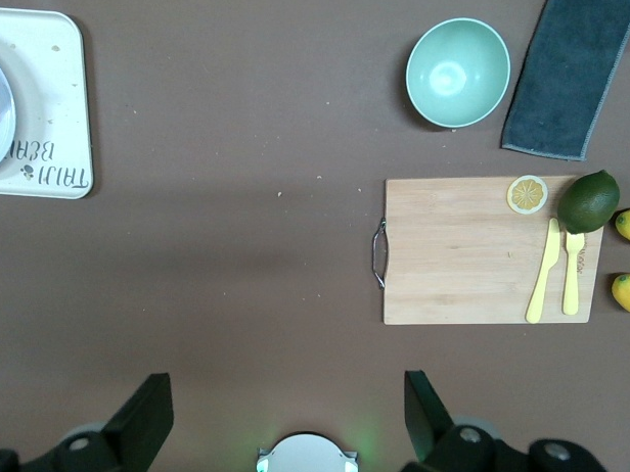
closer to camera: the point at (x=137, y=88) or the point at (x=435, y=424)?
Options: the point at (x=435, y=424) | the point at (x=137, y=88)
the point at (x=435, y=424)
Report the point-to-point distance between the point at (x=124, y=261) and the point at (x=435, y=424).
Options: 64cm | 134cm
64cm
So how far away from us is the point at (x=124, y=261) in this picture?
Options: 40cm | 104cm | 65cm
65cm
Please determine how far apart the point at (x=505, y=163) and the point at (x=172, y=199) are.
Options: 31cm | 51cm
51cm
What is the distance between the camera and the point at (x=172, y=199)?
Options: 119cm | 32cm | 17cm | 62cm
62cm
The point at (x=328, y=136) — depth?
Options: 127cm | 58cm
58cm
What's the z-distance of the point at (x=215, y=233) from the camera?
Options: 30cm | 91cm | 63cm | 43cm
63cm
